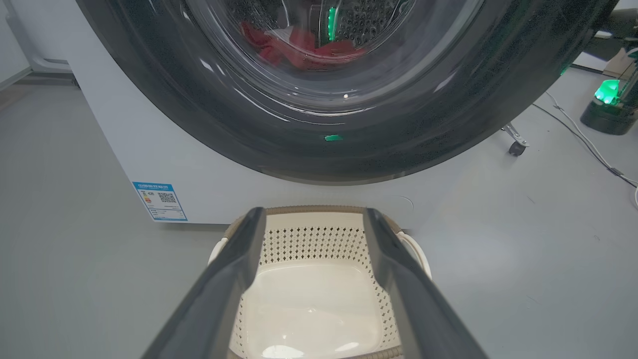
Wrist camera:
[request] How far is pixel (564, 257) away from the clothes near (299, 47)?
[reply] Roughly 0.774 m.
[request] What distance is the clothes near (299, 47) from the camera at?
[reply] I'd estimate 0.339 m.
[request] Quick sanity check: pixel (360, 34) more than 0.2 m out from the camera?
[reply] Yep.
[request] Find the depth of pixel (223, 184).
[reply] Pixel (223, 184) sits about 0.408 m away.
[request] By what amount is pixel (133, 235) deeper than pixel (158, 289)?
[reply] By about 0.060 m.
